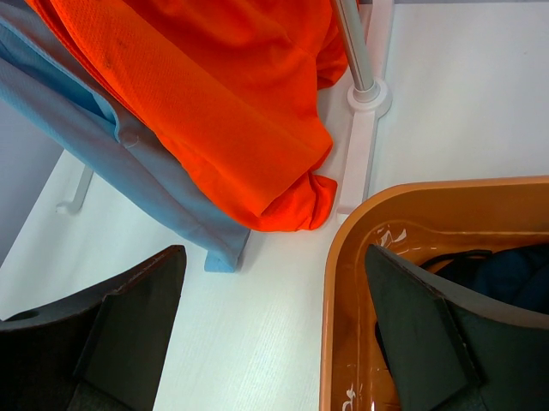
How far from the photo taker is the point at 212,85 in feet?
0.825

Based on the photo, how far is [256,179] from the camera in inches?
13.10

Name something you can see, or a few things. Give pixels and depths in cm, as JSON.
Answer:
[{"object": "light blue shorts", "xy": [129, 171], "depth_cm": 29.3}, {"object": "orange shorts", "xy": [214, 86], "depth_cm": 25.3}]

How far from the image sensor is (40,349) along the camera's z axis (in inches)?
2.37

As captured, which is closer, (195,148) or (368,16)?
(195,148)

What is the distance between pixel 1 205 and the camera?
646 mm

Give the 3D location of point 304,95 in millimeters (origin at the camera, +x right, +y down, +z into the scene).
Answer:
(32, -139, 409)

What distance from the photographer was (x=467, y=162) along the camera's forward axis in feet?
1.332

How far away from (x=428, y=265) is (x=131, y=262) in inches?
17.05

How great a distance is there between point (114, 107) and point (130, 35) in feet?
0.285

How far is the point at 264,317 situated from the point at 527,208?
30.7 centimetres

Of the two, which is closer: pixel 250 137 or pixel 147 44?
pixel 147 44

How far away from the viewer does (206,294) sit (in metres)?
0.471

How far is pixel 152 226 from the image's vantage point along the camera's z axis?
0.543 m

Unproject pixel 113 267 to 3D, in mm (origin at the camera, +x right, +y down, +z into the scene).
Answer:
(-268, 95, 544)

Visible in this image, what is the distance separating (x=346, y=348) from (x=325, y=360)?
0.056 metres

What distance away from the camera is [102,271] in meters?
0.550
